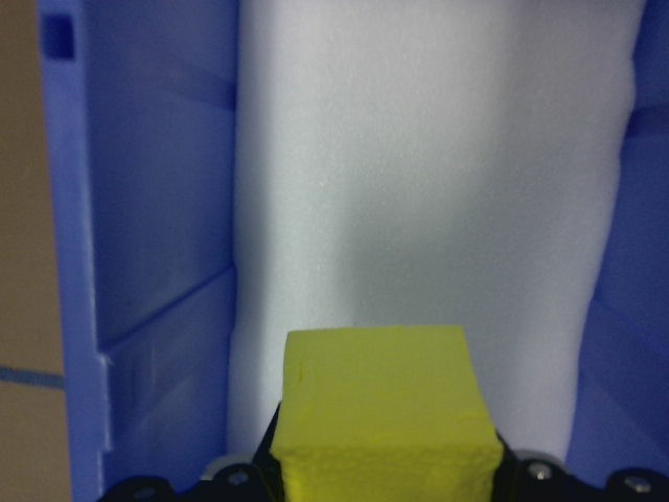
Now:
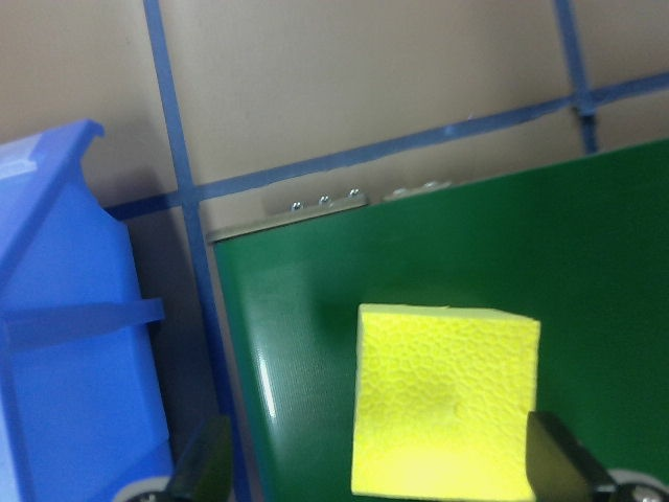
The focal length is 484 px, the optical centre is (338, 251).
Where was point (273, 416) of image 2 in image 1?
out of view
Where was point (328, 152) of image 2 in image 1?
out of view
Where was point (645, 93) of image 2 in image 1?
out of view
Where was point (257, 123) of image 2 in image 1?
out of view
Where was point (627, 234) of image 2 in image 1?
out of view
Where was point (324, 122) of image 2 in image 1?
out of view
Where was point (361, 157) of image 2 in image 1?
out of view
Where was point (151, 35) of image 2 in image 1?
out of view
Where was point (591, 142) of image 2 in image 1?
out of view
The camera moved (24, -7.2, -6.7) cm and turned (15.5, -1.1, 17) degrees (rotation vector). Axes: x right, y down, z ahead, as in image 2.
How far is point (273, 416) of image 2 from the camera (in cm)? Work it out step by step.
Match in image 1: out of view, so can't triangulate
Depth ≈ 23.5 cm
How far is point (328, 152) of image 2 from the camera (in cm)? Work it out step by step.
Match in image 1: out of view, so can't triangulate
Depth ≈ 30.4 cm
